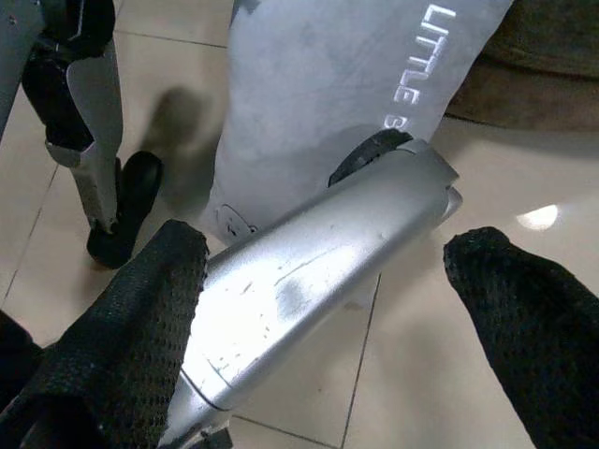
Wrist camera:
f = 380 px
Input: How far back from the lens is pixel (561, 303)?
Output: ~2.7 in
Input: Has pixel (38, 46) got more than 9 in of space between it and the camera? (Y/N)
Output: Y
Input: Of pixel (189, 425) and pixel (233, 215), which sits deeper in the scene?
Output: pixel (233, 215)
Input: Which of pixel (460, 29) and pixel (164, 354) is at the greater distance from the camera?
Output: pixel (460, 29)
Input: Is the separation between pixel (379, 425) and the camera under 40 in? (Y/N)
Output: Y
Input: How far is pixel (460, 29) to pixel (233, 215)?
Output: ~12.2 in
